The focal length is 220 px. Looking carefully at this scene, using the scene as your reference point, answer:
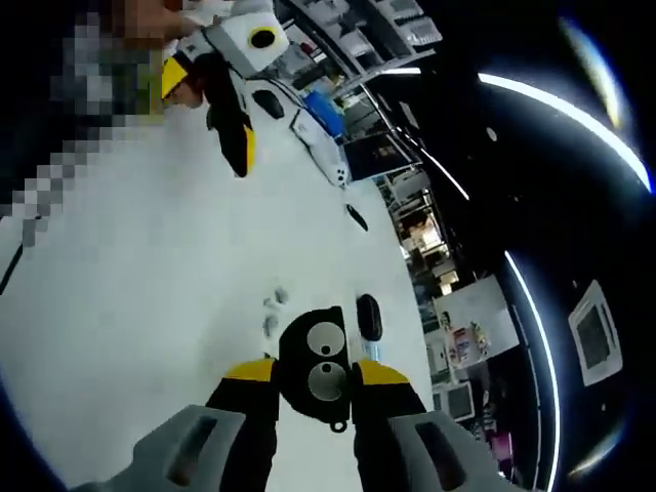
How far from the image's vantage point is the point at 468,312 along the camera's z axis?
373.9 cm

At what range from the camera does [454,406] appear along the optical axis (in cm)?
156.0

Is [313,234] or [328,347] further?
[313,234]

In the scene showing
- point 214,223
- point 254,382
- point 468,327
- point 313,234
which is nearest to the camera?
point 254,382

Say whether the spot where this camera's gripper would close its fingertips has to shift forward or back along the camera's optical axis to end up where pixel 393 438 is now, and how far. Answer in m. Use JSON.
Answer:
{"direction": "back", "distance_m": 0.082}

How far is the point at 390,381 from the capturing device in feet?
0.268

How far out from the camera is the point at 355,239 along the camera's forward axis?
1.775 feet

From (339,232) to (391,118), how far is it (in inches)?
252.92

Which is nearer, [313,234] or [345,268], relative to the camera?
[313,234]

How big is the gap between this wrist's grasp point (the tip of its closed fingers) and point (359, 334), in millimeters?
244

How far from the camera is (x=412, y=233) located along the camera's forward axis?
5.583 meters

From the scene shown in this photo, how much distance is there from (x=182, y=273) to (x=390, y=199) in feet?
20.225

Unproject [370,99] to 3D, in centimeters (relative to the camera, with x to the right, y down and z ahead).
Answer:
(142.4, -452.0, 481.2)

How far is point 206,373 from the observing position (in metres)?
0.128

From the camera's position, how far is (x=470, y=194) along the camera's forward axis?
3.755 metres

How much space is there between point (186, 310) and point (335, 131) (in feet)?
3.532

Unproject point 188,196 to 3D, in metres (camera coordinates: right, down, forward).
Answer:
(-0.127, -0.060, 0.174)

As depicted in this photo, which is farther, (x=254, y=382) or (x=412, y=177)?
(x=412, y=177)

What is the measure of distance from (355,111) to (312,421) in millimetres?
6685

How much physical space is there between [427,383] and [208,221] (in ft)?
2.979

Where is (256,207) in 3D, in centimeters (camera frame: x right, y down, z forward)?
(-8.0, -6.5, 25.9)

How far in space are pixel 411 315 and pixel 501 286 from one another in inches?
182.35

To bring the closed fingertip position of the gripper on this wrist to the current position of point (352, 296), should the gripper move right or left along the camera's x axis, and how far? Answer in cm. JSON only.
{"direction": "right", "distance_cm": 4.6}

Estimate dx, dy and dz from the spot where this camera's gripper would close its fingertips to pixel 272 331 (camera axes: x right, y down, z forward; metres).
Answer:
(-0.059, 0.016, 0.074)

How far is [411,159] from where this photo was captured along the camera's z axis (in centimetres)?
57.8

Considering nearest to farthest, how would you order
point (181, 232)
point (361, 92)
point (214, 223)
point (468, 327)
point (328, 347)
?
point (328, 347), point (181, 232), point (214, 223), point (468, 327), point (361, 92)

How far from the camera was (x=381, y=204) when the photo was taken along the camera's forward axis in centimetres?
139.0
